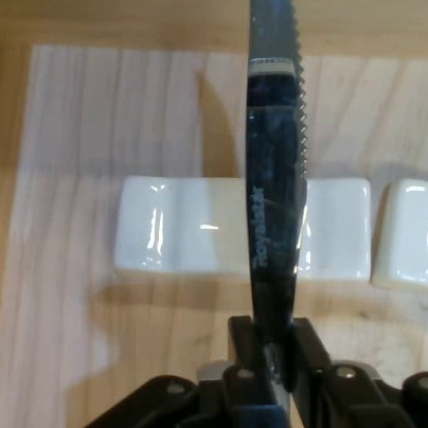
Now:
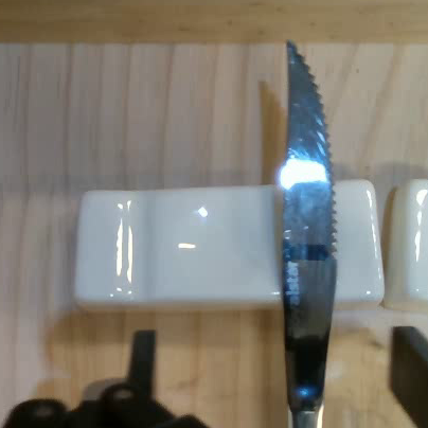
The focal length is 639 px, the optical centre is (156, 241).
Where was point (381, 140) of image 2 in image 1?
[381, 143]
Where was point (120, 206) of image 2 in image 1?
[155, 189]
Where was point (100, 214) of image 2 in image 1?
[136, 196]
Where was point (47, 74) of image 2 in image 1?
[98, 74]
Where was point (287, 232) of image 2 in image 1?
moved
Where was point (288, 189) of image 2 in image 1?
moved
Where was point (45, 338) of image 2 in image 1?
[87, 296]
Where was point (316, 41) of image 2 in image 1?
[330, 55]
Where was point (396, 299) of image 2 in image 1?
[381, 279]
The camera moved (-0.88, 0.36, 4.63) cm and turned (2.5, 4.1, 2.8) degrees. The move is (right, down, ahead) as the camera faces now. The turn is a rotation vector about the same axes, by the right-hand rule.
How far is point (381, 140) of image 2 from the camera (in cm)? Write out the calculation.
In image 1: (381, 143)
Lens distortion: small
With the camera's turn undone = (381, 143) rotated by (-2.5, -4.1, -2.8) degrees = (325, 164)
Parallax in x = 325 − 381 = -56 px
Pixels from centre = 325 − 156 = 169 px
Depth = (focal length × move right − pixels from centre × move ahead) / parallax = (639 × (-0.88) − 169 × 4.63) / (-56) = (-562.32 − 782.47) / (-56) = -1344.79 / (-56) = 24.0 cm
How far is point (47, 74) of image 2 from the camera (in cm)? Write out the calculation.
In image 1: (98, 74)
Lens distortion: small
With the camera's turn undone = (98, 74) rotated by (-2.5, -4.1, -2.8) degrees = (45, 106)
Parallax in y = 106 − 74 = 32 px
Pixels from centre = 106 − 241 = -135 px
Depth = (focal length × move down − pixels from centre × move ahead) / parallax = (639 × 0.36 − (-135) × 4.63) / 32 = (230.04 − (-625.05)) / 32 = 855.09 / 32 = 26.7 cm
